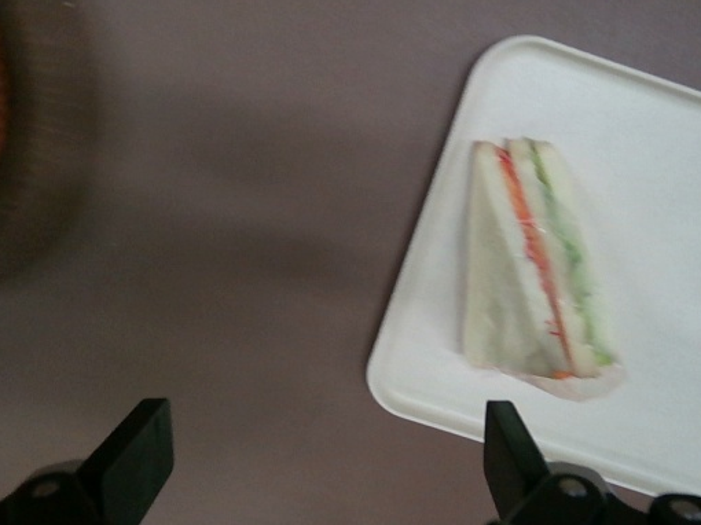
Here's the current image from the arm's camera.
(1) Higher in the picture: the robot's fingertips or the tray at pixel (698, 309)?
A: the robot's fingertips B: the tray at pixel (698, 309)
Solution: B
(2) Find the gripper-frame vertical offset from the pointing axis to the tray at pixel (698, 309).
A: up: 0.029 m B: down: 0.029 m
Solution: B
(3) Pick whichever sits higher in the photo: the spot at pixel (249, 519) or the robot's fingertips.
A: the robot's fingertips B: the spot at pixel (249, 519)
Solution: A
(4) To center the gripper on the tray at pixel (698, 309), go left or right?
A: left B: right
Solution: B
